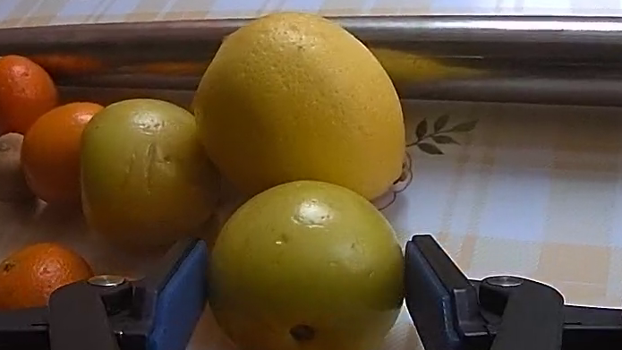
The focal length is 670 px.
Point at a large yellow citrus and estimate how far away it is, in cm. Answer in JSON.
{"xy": [298, 106], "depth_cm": 16.9}
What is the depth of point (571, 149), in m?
0.188
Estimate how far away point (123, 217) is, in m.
0.188
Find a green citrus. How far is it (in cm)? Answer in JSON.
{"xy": [305, 278], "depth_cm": 12.3}
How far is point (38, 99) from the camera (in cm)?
25.3
